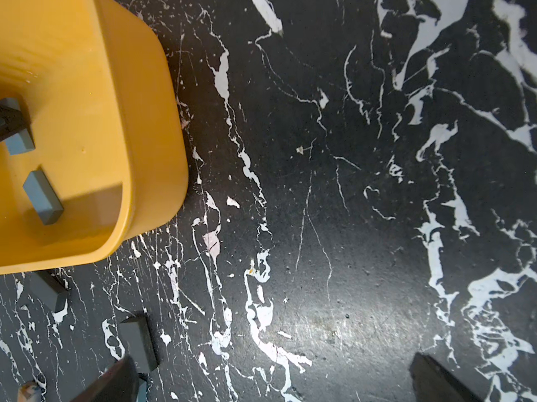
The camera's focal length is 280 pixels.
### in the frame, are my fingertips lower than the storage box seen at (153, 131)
yes

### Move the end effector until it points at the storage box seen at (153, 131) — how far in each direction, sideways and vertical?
left: 7.4 cm; up: 5.4 cm

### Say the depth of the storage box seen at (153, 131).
16.3 cm

